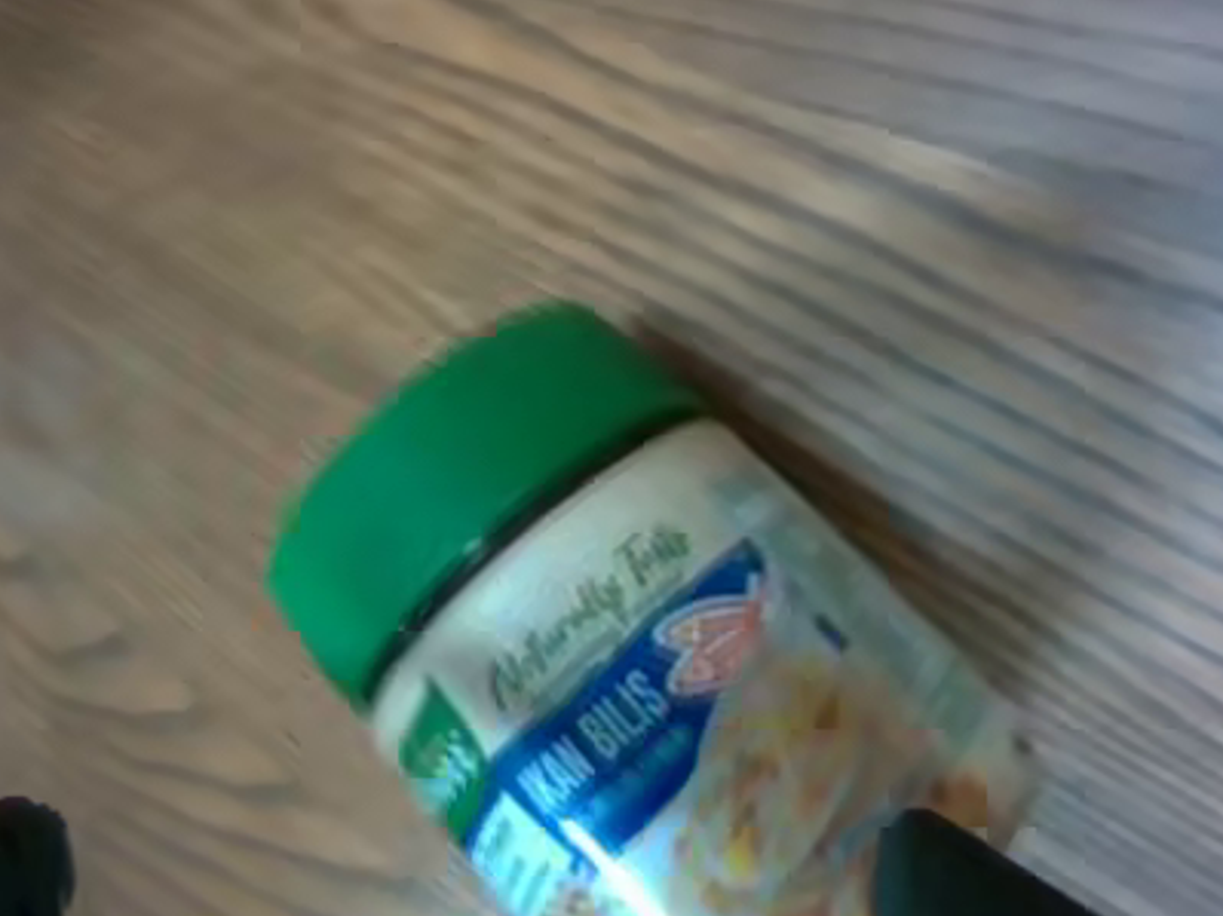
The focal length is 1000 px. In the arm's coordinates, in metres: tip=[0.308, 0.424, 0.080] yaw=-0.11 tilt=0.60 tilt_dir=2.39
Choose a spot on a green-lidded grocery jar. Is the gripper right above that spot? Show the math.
Green-lidded grocery jar: at (651, 709)
Going straight down, the gripper lands at: (573, 787)
Offset right in the picture ~ 0.007 m
Offset up in the picture ~ 0.010 m
Picture right, in the arm's axes = (cos(yaw), sin(yaw)) = (cos(-0.11), sin(-0.11)) = (0.994, -0.110)
Picture up, in the arm's axes = (-sin(yaw), cos(yaw)) = (0.110, 0.994)
Move = offset right * picture right + offset up * picture up = 0.007 * (0.994, -0.110) + 0.010 * (0.110, 0.994) = (0.008, 0.009) m
Goal = tip + move = (0.308, 0.424) + (0.008, 0.009) = (0.316, 0.433) m
Distance to move = sqrt(0.008**2 + 0.009**2) = 0.012 m
Lined up (within 0.02 m)? 0.012 < 0.02, so yes
